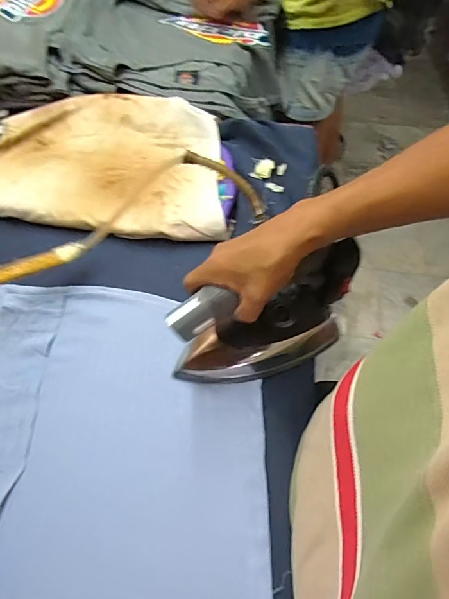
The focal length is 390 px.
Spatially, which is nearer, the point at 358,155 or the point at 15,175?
the point at 15,175

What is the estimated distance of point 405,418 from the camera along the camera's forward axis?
222 millimetres

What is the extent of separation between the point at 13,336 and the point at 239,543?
33.7 centimetres

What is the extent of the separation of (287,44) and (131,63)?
1.284 feet

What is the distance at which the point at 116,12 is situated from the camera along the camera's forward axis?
805 millimetres

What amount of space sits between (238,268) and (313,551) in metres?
0.225

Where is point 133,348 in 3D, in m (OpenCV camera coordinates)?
(-0.109, 0.058, 0.459)

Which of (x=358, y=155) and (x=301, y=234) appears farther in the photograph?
(x=358, y=155)

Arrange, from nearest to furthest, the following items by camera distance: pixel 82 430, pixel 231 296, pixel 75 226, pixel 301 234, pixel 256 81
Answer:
pixel 301 234
pixel 231 296
pixel 82 430
pixel 75 226
pixel 256 81

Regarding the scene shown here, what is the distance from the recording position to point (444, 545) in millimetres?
170

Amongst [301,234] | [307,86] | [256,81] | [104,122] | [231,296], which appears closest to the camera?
[301,234]

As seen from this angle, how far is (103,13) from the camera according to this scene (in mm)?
788

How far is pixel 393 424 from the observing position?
228 mm

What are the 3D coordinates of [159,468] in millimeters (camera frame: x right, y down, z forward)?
(-65, 169, 386)

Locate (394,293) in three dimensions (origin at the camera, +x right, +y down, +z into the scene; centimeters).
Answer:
(63.7, -2.3, 150.0)

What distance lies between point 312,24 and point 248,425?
0.849m

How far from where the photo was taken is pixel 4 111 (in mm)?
671

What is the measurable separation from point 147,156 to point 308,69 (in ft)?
1.741

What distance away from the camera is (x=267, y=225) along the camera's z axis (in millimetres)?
344

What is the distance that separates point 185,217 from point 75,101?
0.968 ft

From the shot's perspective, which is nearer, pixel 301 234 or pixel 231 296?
pixel 301 234

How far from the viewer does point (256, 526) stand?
36.6 cm

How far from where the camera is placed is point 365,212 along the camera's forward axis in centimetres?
32.1
